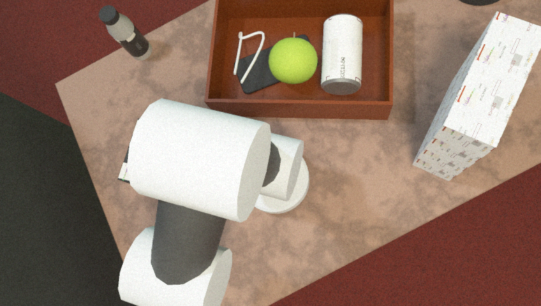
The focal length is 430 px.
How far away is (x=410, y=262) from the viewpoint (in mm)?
1352

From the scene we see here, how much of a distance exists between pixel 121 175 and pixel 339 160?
357mm

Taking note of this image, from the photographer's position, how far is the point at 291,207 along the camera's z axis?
70.1 centimetres

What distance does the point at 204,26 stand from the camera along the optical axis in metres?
0.831

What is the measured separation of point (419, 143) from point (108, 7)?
0.560 m

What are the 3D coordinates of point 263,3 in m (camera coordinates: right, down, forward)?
(-0.013, -0.264, 0.766)

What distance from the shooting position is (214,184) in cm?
33.1

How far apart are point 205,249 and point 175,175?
0.343 ft

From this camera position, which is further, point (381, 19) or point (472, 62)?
point (381, 19)

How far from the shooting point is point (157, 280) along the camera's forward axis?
1.454 ft

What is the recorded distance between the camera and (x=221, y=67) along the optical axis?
78.6 centimetres

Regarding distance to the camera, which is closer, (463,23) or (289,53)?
(289,53)

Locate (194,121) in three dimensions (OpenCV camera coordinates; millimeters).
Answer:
(-61, -25, 346)

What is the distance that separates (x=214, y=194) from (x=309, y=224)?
402 mm

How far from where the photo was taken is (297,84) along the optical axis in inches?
30.36

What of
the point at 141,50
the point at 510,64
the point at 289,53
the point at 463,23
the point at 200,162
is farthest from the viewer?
the point at 141,50

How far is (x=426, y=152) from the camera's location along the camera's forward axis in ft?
2.037
